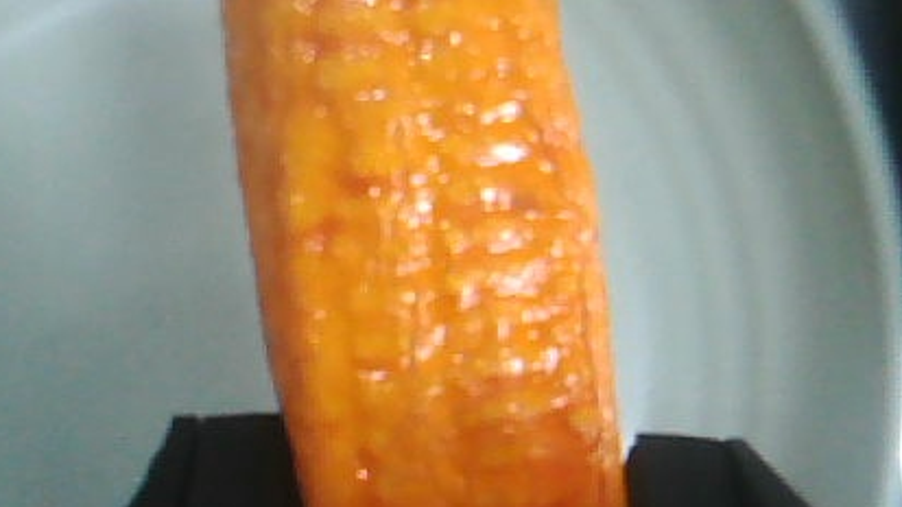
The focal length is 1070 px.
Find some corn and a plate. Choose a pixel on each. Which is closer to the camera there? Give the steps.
Corn: pixel (416, 180), depth ≈ 9.0 cm
Plate: pixel (9, 265), depth ≈ 15.7 cm
Comparison: 9.0 < 15.7
Answer: corn
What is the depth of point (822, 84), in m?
0.154
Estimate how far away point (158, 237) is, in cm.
16.1
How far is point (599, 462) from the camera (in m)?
0.096
